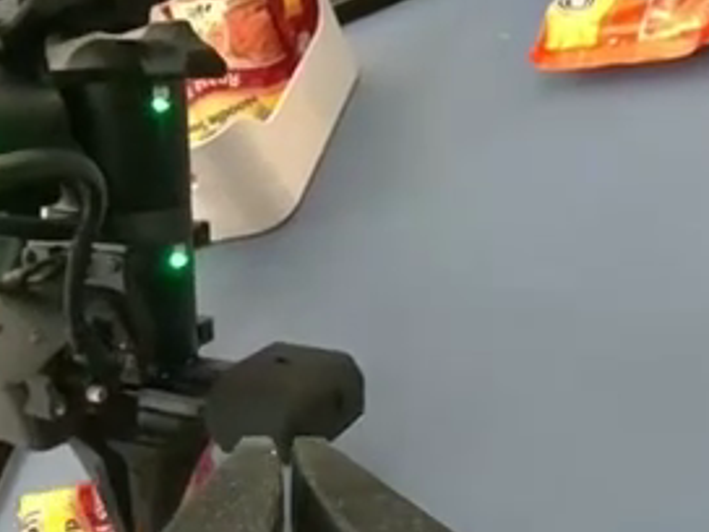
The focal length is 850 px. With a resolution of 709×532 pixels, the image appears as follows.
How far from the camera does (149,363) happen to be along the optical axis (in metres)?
0.304

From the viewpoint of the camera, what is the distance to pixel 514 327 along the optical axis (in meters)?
0.398

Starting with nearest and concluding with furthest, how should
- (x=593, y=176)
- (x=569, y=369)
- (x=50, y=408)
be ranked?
1. (x=50, y=408)
2. (x=569, y=369)
3. (x=593, y=176)

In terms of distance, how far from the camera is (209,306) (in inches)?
20.44

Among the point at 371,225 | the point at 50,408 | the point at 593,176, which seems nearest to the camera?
the point at 50,408

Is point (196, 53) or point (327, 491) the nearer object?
point (327, 491)

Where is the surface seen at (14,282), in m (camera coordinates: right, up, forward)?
(-0.125, -0.006, 0.294)

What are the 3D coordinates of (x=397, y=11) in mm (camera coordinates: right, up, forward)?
(30, 198, 690)

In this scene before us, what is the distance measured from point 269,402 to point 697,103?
0.282 metres

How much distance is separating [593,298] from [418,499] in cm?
11.8

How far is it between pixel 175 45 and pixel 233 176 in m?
0.213

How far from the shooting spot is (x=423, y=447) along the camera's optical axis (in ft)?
1.214

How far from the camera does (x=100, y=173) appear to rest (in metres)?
0.278

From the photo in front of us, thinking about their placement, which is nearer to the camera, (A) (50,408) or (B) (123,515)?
(A) (50,408)

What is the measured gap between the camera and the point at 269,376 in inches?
12.09

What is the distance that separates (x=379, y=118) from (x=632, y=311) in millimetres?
260

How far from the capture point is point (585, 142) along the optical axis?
47.0cm

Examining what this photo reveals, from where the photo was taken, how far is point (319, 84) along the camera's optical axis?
58.7cm

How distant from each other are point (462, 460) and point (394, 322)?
0.098 metres

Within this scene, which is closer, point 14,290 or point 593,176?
point 14,290

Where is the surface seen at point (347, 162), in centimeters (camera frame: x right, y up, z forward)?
(-0.7, 6.6, 56.2)

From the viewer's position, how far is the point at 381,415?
39.3 centimetres

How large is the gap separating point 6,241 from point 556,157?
29.9cm
